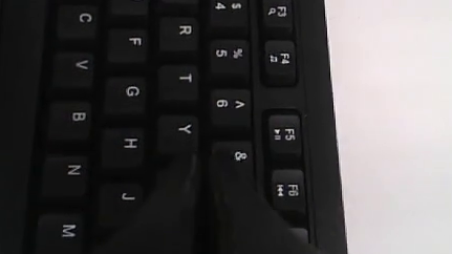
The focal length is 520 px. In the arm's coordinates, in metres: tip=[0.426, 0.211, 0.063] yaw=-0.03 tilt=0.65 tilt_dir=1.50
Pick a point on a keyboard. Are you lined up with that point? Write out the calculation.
Keyboard: at (140, 19)
Going straight down, the gripper lands at: (189, 219)
Error right in the image: about -0.020 m
Error up in the image: about 0.072 m
Image right, in the arm's axes = (cos(yaw), sin(yaw)) = (cos(-0.03), sin(-0.03)) = (1.000, -0.030)
Image up, in the arm's axes = (-sin(yaw), cos(yaw)) = (0.030, 1.000)
Move = error right * image right + error up * image up = -0.020 * (1.000, -0.030) + 0.072 * (0.030, 1.000) = (-0.018, 0.073) m
New position = tip + move = (0.426, 0.211) + (-0.018, 0.073) = (0.408, 0.284) m
Length of the move = sqrt((-0.018)^2 + 0.073^2) = 0.075 m
Lined up (within 0.02 m)? 0.075 >= 0.02, so no
